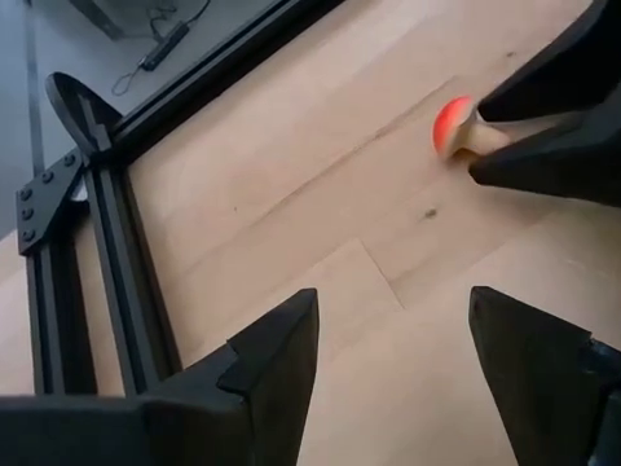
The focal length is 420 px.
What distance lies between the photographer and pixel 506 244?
175mm

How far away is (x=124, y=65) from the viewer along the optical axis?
7.283 feet

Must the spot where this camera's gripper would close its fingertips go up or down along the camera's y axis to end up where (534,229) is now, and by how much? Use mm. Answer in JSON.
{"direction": "up", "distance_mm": 22}

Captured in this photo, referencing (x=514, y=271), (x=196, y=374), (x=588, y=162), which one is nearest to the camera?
(x=196, y=374)

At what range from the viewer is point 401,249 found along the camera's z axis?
19.6cm

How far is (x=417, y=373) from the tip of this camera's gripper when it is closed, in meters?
0.08

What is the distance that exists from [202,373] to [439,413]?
0.415 feet

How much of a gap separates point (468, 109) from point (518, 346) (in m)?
0.14

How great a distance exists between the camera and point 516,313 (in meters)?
0.08

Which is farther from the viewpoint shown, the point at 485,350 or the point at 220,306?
the point at 220,306

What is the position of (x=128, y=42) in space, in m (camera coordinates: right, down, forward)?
(-0.948, -1.005, 2.308)

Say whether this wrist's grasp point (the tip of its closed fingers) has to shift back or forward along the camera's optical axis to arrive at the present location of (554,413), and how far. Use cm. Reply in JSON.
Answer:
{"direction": "back", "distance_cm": 4.4}

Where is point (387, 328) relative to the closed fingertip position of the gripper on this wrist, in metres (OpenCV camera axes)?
(0.013, 0.022, 0.076)

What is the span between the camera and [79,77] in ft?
7.79

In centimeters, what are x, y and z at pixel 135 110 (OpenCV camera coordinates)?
(-12.4, -8.7, 31.3)

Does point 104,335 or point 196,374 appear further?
point 104,335

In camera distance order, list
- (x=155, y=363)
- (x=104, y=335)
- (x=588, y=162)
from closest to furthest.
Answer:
1. (x=588, y=162)
2. (x=155, y=363)
3. (x=104, y=335)

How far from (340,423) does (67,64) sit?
2887 mm

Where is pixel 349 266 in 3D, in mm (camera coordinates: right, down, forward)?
(20, 16, 205)

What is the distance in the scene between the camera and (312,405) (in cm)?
18.5

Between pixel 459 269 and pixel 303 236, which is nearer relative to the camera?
pixel 459 269

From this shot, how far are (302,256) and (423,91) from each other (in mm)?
114

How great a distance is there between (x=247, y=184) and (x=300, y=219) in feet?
0.16

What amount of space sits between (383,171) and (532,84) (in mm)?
80

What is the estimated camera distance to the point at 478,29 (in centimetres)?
23.0

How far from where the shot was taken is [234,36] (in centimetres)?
29.9

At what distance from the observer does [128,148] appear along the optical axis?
1.031 feet
